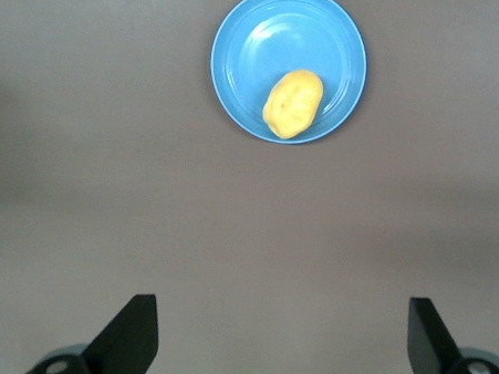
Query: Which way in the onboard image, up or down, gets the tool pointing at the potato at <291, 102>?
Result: up
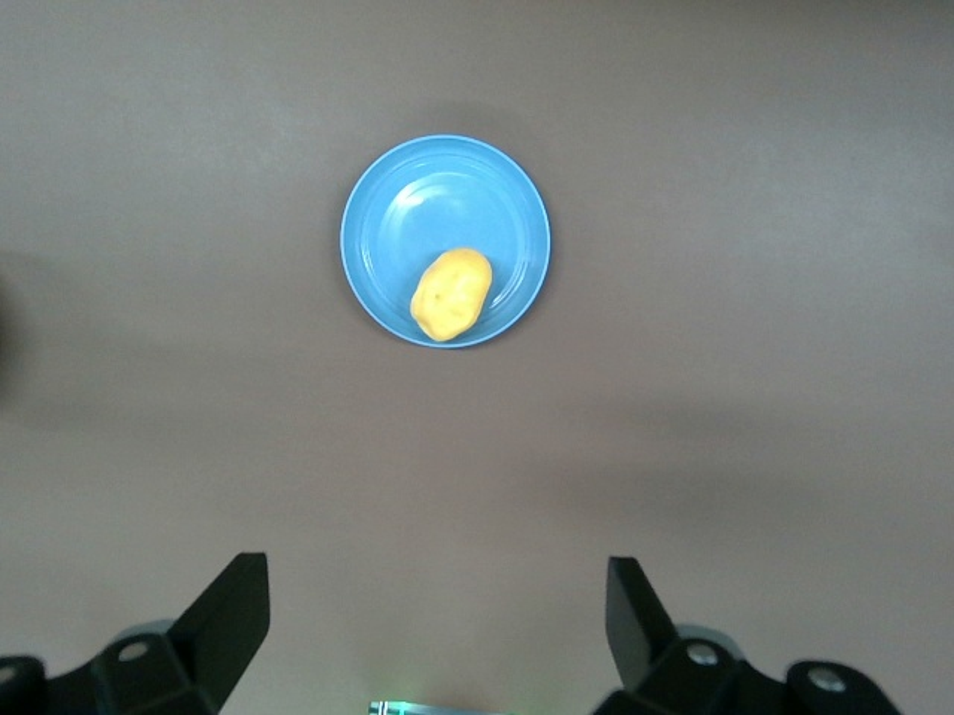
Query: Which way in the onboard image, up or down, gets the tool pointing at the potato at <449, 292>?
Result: up
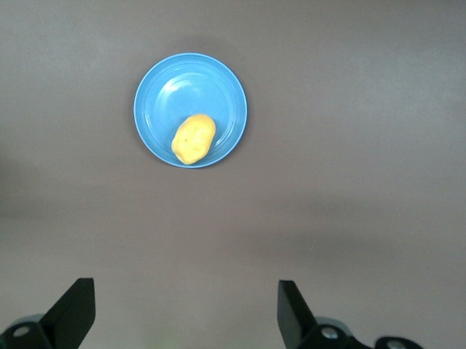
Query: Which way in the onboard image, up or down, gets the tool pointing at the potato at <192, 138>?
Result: up
